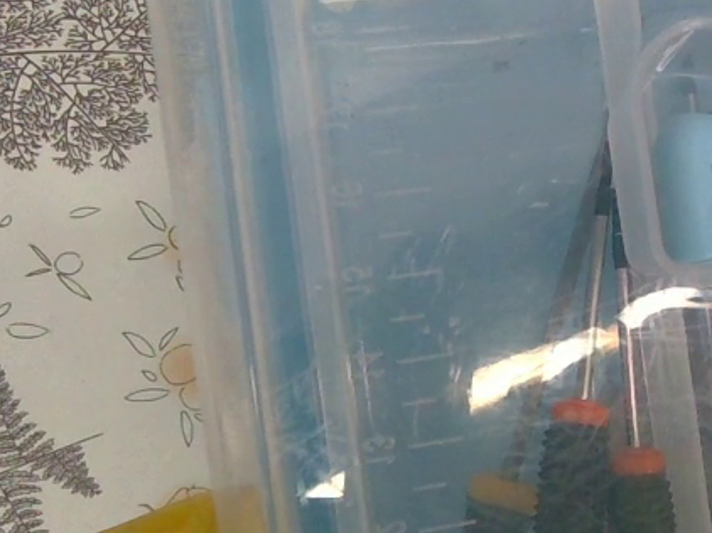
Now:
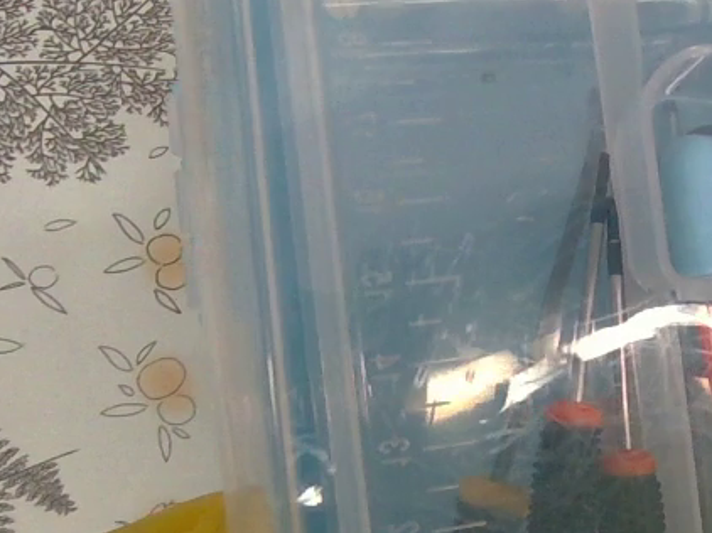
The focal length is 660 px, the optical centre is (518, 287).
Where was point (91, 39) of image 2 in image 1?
[115, 28]
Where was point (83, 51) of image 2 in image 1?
[107, 40]
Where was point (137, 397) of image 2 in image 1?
[159, 382]
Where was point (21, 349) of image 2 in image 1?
[47, 335]
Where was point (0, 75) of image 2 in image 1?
[27, 64]
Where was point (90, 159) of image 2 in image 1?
[113, 147]
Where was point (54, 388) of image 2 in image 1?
[80, 373]
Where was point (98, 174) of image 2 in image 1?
[122, 162]
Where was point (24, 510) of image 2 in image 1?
[51, 492]
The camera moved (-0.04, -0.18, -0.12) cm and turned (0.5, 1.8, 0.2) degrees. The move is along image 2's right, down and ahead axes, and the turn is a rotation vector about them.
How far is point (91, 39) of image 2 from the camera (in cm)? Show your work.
Same point in image 1: (115, 28)
Lens distortion: small
Corrected for the turn = (115, 28) rotated by (-0.5, -1.8, -0.2) degrees = (87, 31)
Parallax in y = 31 − 39 = -8 px, too small to triangulate
Estimated depth ≈ 18.8 cm
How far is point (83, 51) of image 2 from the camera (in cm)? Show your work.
Same point in image 1: (107, 40)
Lens distortion: small
Corrected for the turn = (107, 40) rotated by (-0.5, -1.8, -0.2) degrees = (78, 43)
Parallax in y = 43 − 51 = -8 px, too small to triangulate
Estimated depth ≈ 18.7 cm
